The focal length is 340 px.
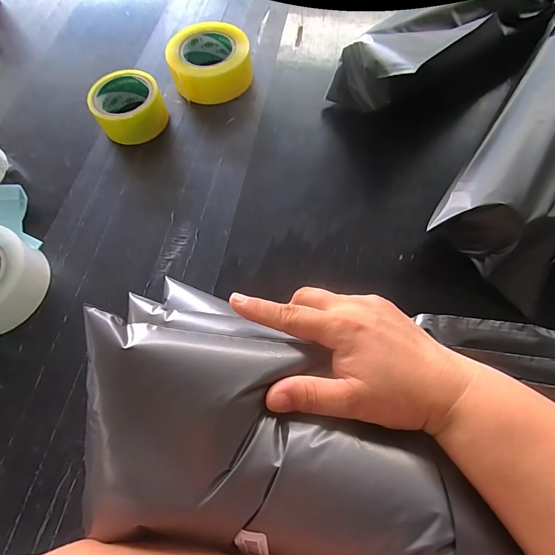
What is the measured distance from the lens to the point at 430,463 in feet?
0.699

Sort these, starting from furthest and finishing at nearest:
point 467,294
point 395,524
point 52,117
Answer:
point 52,117 > point 467,294 > point 395,524

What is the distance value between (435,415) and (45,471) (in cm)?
35.4

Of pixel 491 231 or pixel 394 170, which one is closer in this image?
pixel 491 231

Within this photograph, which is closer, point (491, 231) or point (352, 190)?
point (491, 231)

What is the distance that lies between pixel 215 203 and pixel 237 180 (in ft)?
0.149

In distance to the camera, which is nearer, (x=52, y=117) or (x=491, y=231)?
(x=491, y=231)

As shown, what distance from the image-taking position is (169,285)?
0.343m

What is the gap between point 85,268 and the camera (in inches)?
16.40

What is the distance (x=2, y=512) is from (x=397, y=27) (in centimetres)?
66.5

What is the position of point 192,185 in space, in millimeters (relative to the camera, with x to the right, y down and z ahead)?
(-115, -124, 461)

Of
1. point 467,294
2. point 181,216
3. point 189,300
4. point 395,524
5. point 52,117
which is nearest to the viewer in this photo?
point 395,524

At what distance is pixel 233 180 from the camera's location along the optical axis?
1.517 feet

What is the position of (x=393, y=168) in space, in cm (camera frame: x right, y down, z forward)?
(15.8, -14.8, 46.2)

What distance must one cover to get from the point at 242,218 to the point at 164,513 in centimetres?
32.2

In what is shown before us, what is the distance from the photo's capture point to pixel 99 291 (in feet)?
1.330

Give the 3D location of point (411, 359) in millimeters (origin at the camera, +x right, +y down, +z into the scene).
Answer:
(86, 52, 218)

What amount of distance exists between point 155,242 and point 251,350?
0.858ft

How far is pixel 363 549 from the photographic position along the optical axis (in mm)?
191

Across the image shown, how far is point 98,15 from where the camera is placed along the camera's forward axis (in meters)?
0.572

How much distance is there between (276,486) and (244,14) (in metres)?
0.686

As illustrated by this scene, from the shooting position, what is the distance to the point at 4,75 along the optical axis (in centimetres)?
54.5

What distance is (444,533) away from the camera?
190 mm
